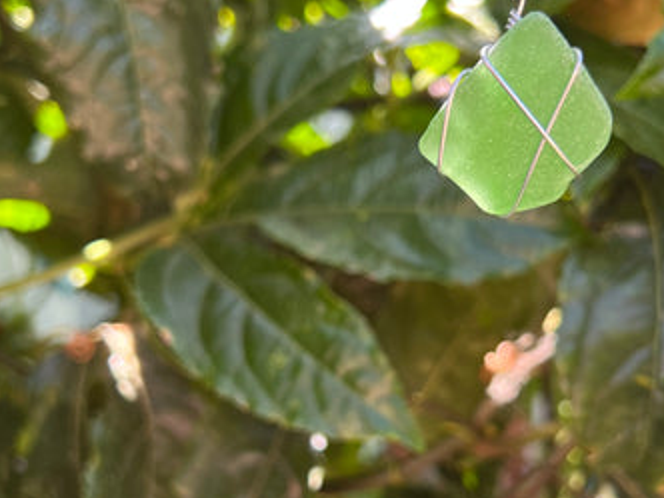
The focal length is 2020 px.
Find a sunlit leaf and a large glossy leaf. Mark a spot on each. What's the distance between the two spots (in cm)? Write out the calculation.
Sunlit leaf: pixel (391, 217), depth ≈ 49.8 cm
Large glossy leaf: pixel (123, 3), depth ≈ 48.5 cm
Difference in the image plane ≈ 8.2 cm
Depth difference = 49.8 - 48.5 = 1.3 cm
Straight-line distance = sqrt(difference in the image plane^2 + depth difference^2) = sqrt(8.2^2 + 1.3^2) = 8.3 cm
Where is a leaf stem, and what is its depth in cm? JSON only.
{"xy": [49, 273], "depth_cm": 52.4}
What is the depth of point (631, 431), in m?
0.483
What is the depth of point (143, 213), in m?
0.524
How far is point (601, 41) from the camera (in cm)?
51.0
